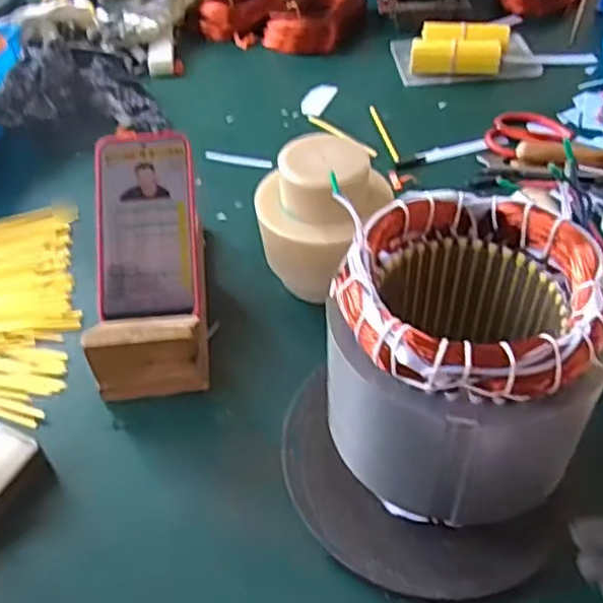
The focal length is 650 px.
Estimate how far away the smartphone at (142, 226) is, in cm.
55.4
